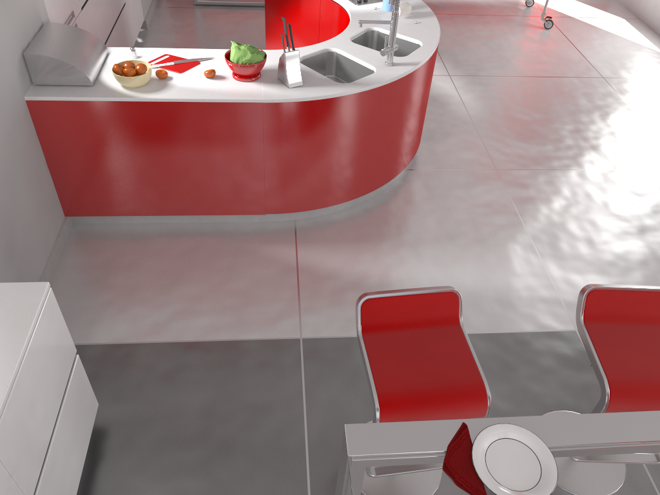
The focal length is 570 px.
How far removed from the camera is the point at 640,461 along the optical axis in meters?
1.49

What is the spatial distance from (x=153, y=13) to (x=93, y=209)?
340 centimetres

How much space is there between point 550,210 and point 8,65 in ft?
10.8

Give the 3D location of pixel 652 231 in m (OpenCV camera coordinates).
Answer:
(2.13, -0.11, 3.78)

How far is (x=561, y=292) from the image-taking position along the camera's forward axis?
3.32 metres

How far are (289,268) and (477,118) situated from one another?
2.35 meters

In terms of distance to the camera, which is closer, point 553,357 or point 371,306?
point 371,306

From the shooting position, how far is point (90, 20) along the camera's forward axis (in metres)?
3.97

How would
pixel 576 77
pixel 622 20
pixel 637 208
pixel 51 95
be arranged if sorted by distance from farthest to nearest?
pixel 622 20
pixel 576 77
pixel 637 208
pixel 51 95

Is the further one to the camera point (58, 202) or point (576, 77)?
point (576, 77)

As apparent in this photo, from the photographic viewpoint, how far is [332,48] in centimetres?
353

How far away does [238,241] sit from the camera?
3.49 meters

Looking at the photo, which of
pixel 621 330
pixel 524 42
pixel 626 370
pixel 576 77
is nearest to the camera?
pixel 626 370

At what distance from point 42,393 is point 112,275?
137cm

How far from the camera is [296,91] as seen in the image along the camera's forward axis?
122 inches

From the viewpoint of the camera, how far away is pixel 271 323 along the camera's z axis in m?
3.04

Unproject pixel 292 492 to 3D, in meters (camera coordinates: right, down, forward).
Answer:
(-0.16, 1.02, 2.38)

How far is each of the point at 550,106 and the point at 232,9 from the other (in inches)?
137

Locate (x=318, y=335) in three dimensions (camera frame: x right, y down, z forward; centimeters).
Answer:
(-6, 46, 299)

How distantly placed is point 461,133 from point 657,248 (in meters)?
1.66

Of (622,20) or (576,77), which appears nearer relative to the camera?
(576,77)

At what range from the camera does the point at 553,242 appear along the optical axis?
364 cm

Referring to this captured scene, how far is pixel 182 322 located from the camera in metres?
3.01
